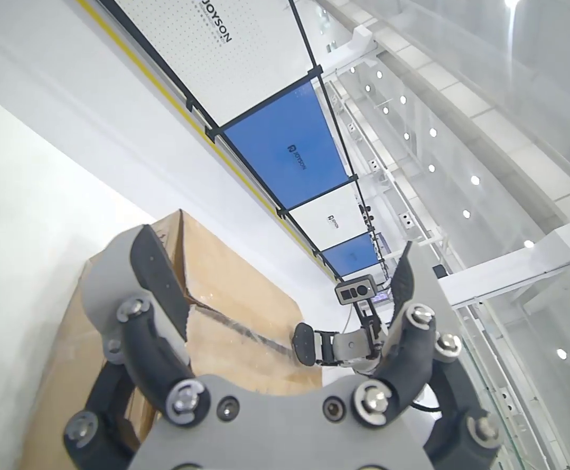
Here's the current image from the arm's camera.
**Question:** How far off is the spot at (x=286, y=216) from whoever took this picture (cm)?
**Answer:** Roughly 347.6 cm from the viewpoint.

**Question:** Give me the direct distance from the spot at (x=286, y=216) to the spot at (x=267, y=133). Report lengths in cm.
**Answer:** Best guess: 128.1 cm.

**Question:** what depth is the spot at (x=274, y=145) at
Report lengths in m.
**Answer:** About 2.563 m from the camera.

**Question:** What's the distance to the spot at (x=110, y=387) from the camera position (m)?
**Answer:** The spot at (x=110, y=387) sits about 0.074 m away.

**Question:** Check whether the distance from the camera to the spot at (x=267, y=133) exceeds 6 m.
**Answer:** No.

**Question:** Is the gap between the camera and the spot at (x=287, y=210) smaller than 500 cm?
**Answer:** Yes.

